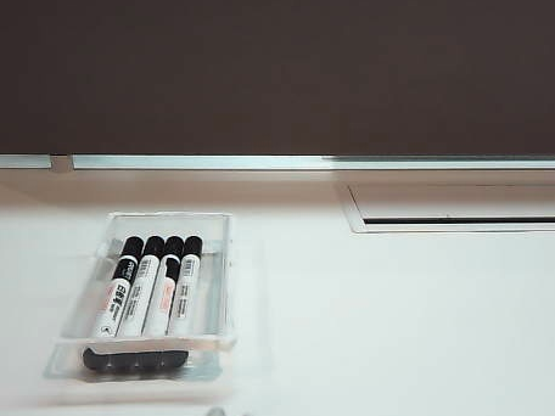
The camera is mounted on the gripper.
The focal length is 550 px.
Question: I'd like the distance from the camera to pixel column 166, row 408. Report lengths in cm.
Answer: 31.0 centimetres

Question: the depth at pixel column 510, row 415? Report lengths in cm.
Answer: 31.0 centimetres

Question: Between pixel column 326, row 156 and pixel column 387, row 280, which is nearer the lens?
Answer: pixel column 387, row 280

Question: Calculate the distance from pixel column 62, row 5 to pixel column 387, row 280. Report lengths in cm.
Answer: 39.2 centimetres

Question: What distance separates pixel column 326, row 156 from pixel column 166, row 408? Report lengths in cm.
Answer: 38.2 centimetres

Question: depth of pixel column 306, row 39
Report lengths in cm.
Answer: 55.9 centimetres

Question: Work out how far pixel column 105, row 147 is from the camera's viewpoint. Report lengths in cm.
Answer: 60.4 centimetres

Question: How far does pixel column 62, row 5 lie from the point of view of this shot? Report lengths in cm.
Answer: 52.8 centimetres

